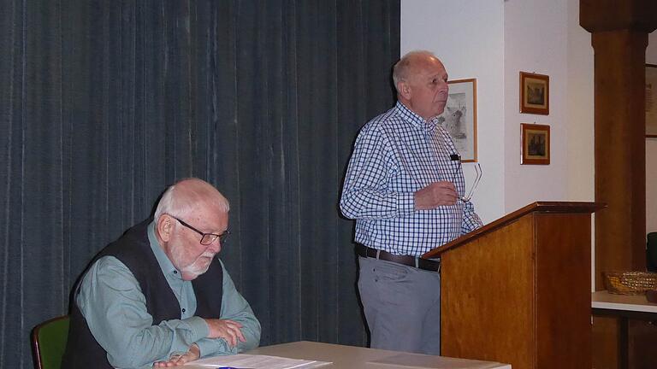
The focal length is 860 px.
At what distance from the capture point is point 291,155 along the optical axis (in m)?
4.61

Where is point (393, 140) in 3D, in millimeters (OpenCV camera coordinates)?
(277, -186, 3654)

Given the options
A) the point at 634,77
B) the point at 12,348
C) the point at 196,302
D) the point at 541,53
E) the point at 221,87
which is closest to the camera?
the point at 196,302

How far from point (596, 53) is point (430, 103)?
11.8 feet

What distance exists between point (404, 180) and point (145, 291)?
140 centimetres

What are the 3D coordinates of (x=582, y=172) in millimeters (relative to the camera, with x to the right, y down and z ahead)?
(2010, -98, 6855)

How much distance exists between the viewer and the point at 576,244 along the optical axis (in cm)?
308

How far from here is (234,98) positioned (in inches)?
170

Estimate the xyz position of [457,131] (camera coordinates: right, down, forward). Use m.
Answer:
(0.74, -0.31, 4.99)

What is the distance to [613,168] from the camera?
22.2ft

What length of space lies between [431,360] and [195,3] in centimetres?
236

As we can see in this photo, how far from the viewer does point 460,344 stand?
3107 millimetres

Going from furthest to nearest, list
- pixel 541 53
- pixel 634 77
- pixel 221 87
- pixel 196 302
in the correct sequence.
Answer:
pixel 634 77 > pixel 541 53 > pixel 221 87 > pixel 196 302

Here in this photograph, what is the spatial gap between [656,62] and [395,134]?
524cm

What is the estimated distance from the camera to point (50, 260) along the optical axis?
3543 millimetres

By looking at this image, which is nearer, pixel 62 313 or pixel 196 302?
pixel 196 302

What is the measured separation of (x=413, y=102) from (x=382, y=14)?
1.60 metres

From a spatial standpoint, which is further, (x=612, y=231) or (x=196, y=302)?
(x=612, y=231)

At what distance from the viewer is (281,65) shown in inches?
180

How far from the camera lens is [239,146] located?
4.34 meters

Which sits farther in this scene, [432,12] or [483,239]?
[432,12]

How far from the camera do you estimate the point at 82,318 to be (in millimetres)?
2551

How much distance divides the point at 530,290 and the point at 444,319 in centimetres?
40
